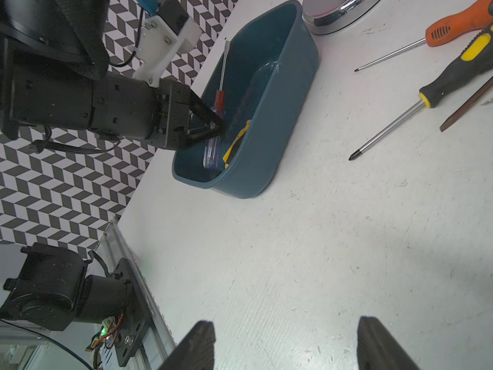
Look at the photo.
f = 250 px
Operator: the move, not forward, that aims the claw at the teal storage box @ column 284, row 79?
Robot: 1.6 cm right and 6.2 cm up should do it.
Operator: In the approach direction, what's the distance between the fingertips and the teal storage box?
Robot: About 22.5 cm, forward only.
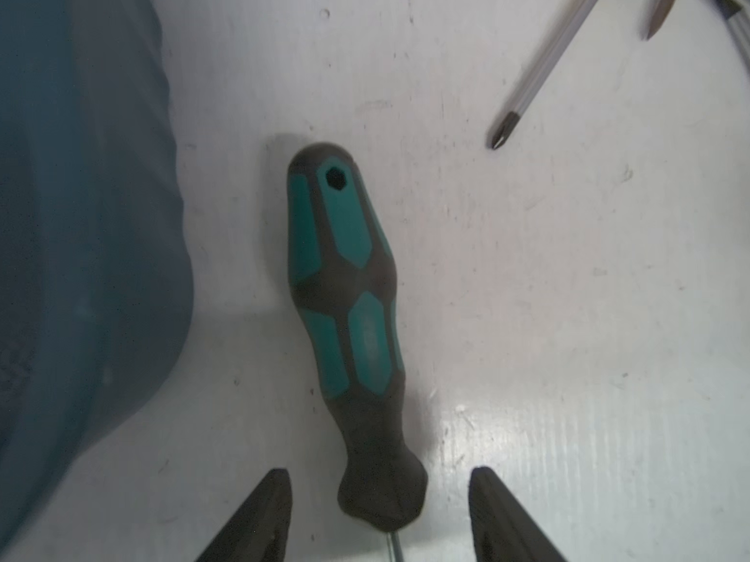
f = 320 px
Operator: the move, not forward, that aims the claw at the teal-and-black screwdriver @ column 344, row 306?
Robot: 0.4 cm left and 4.7 cm up should do it.
Operator: In the approach direction, what's the distance between the fingertips and the teal-and-black screwdriver @ column 344, row 306?
Robot: About 1.0 cm, forward only.
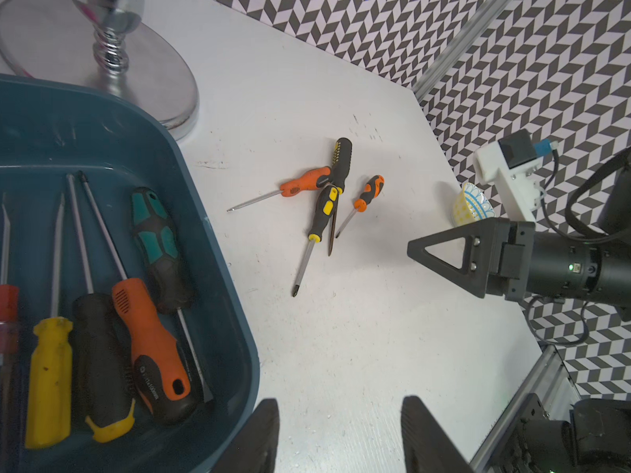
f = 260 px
Operator: the move, not forward, that aims the claw at the storage box @ column 213, row 253?
Robot: 8.0 cm left and 0.2 cm up should do it.
Operator: In the approach direction, what's the distance between the fingertips and the storage box @ column 213, row 253?
Robot: About 10.5 cm, forward only.
